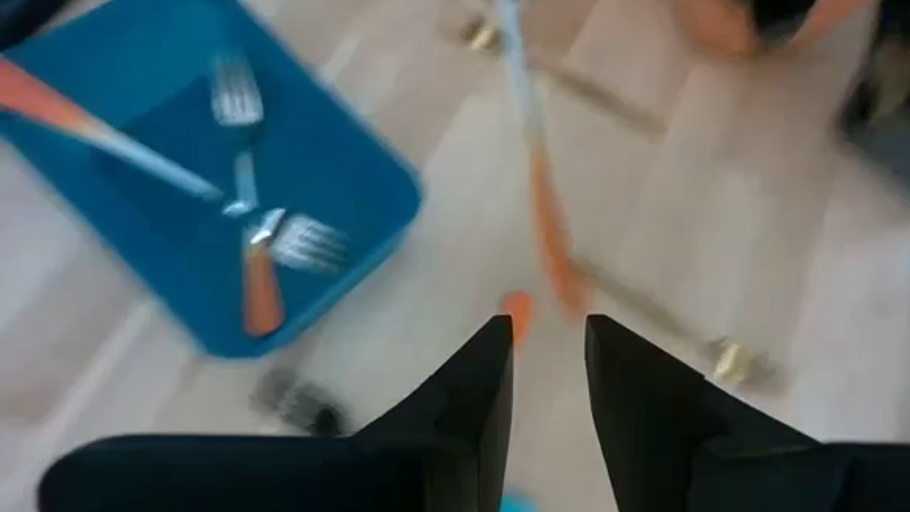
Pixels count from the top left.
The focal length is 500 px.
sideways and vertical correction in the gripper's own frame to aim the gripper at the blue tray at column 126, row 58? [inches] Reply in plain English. The in-plane displacement from the gripper axis to the blue tray at column 126, row 58 amounts to 8.5 in left and 2.4 in up.
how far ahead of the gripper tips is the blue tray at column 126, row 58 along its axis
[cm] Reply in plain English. Measured along the approach axis, the fingertips are short of the blue tray at column 126, row 58 by 19.1 cm.
